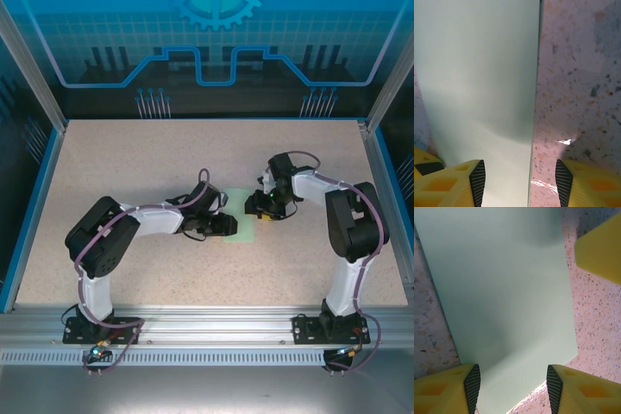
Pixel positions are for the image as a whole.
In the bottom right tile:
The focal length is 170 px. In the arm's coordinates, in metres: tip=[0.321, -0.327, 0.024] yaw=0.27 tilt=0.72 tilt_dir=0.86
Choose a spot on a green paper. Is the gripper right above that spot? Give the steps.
Green paper: pixel (502, 293)
Spot straight below the gripper: (500, 363)
Error right in the image ≈ 0.001 m
Error up in the image ≈ 0.043 m
Image right, in the arm's axes = (cos(yaw), sin(yaw)) = (cos(0.27), sin(0.27)) = (0.964, 0.267)
Image up, in the arm's axes = (-sin(yaw), cos(yaw)) = (-0.267, 0.964)
Move = error right × image right + error up × image up = 0.001 × (0.964, 0.267) + 0.043 × (-0.267, 0.964) = (-0.011, 0.042) m
New position = tip + move = (0.321, -0.327) + (-0.011, 0.042) = (0.310, -0.285) m
Distance to move = √((-0.011)² + 0.042²) = 0.043 m
Lined up (within 0.02 m)? 0.043 ≥ 0.02, so no
